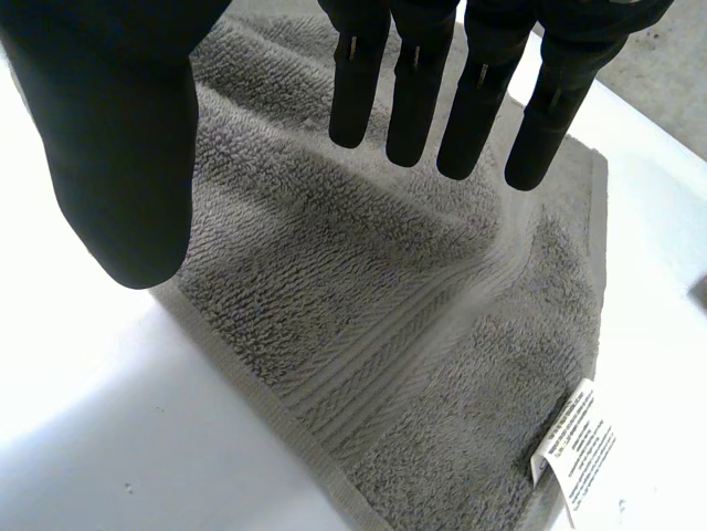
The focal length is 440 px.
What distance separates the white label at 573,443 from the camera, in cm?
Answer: The white label at 573,443 has a depth from the camera of 18.4 centimeters.
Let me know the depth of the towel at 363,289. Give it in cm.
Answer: The camera sees the towel at 363,289 at a depth of 19.0 centimeters.
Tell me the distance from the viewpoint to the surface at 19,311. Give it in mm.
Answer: The surface at 19,311 is at a depth of 131 millimeters.
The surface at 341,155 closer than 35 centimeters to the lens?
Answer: Yes
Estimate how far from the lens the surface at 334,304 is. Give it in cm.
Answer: The surface at 334,304 has a depth from the camera of 17.8 centimeters.
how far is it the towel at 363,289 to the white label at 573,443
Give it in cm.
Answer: The distance of the towel at 363,289 from the white label at 573,443 is about 11.1 centimeters.
